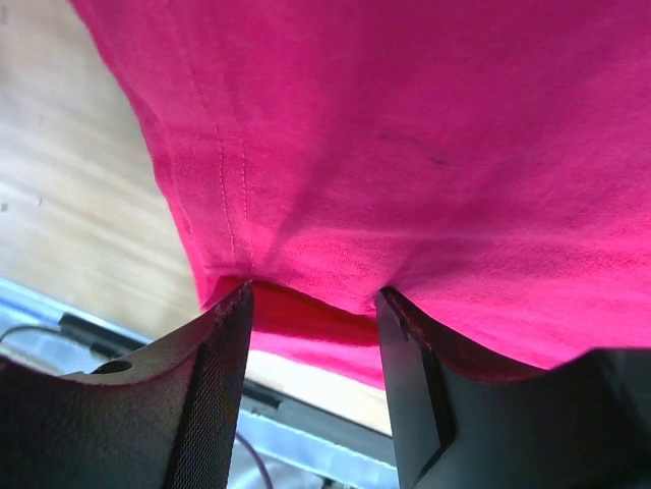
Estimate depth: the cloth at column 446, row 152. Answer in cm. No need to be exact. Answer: The cloth at column 446, row 152 sits about 9 centimeters away.
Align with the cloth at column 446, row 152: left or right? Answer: The cloth at column 446, row 152? right.
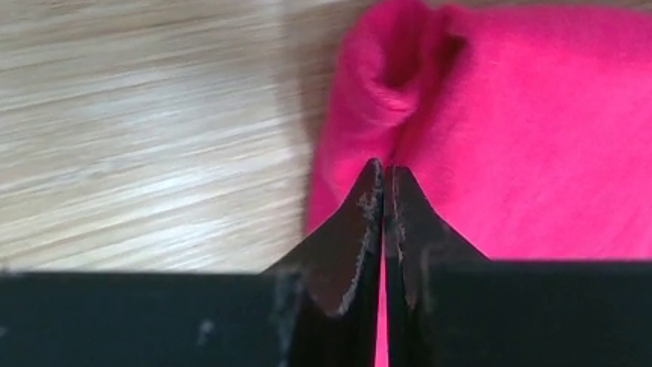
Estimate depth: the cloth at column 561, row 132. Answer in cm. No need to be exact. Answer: The cloth at column 561, row 132 sits about 19 centimeters away.
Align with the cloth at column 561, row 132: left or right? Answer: The cloth at column 561, row 132? right.
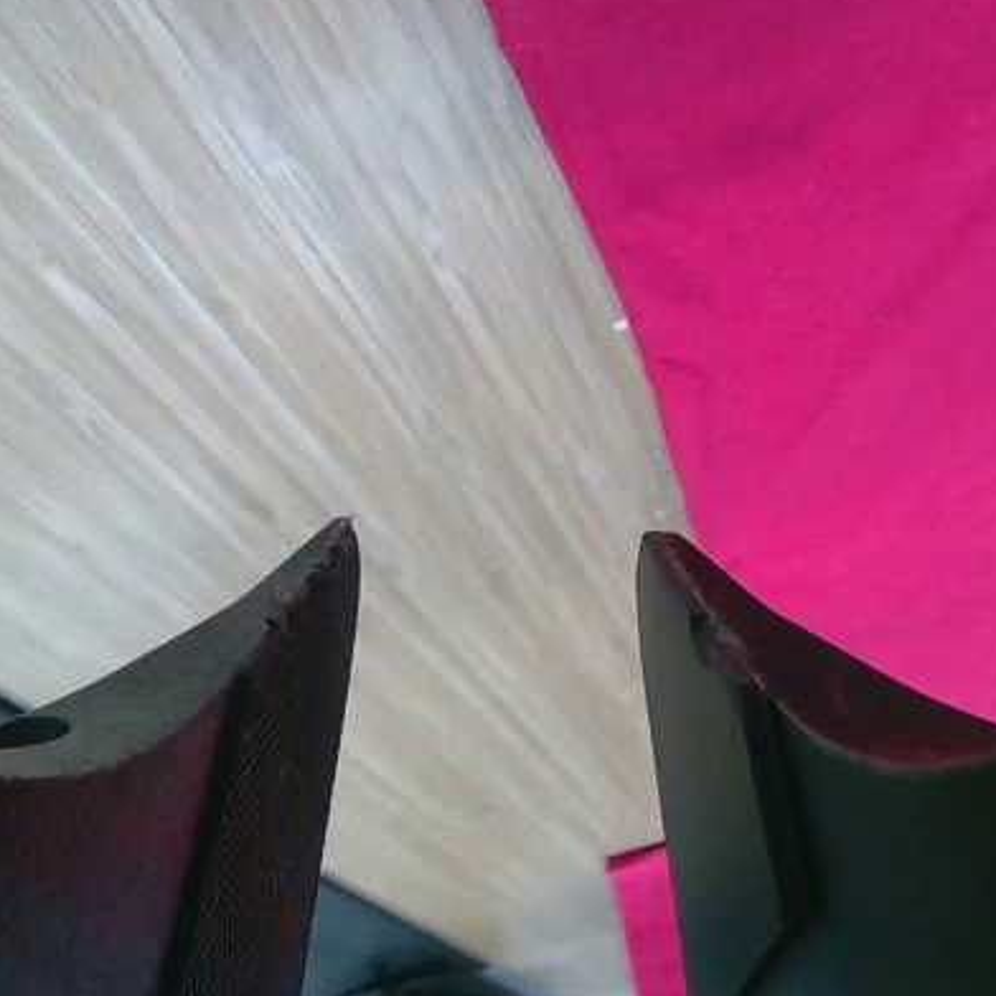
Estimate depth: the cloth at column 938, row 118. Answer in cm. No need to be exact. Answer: The cloth at column 938, row 118 sits about 19 centimeters away.
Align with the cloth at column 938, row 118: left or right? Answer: The cloth at column 938, row 118? right.
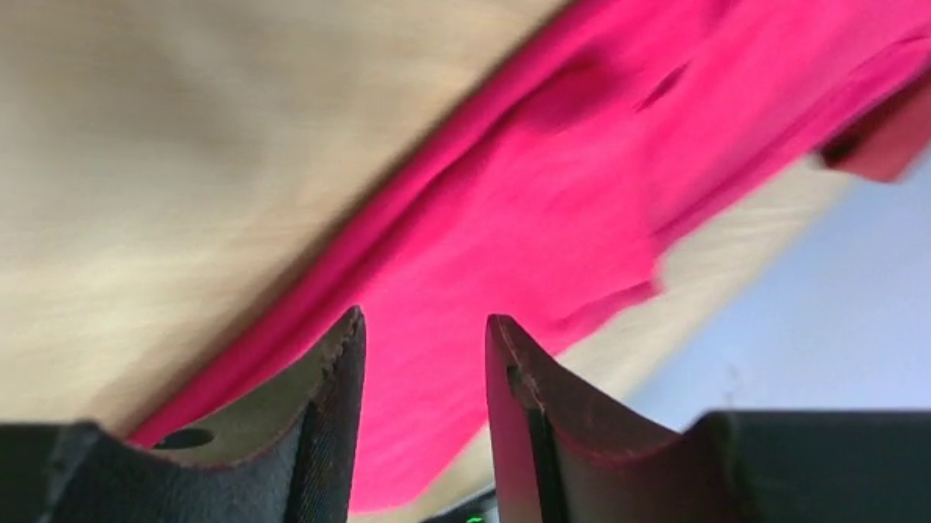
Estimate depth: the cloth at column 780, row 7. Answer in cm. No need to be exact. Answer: The cloth at column 780, row 7 sits about 21 centimeters away.
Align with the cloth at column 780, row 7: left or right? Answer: The cloth at column 780, row 7? right.
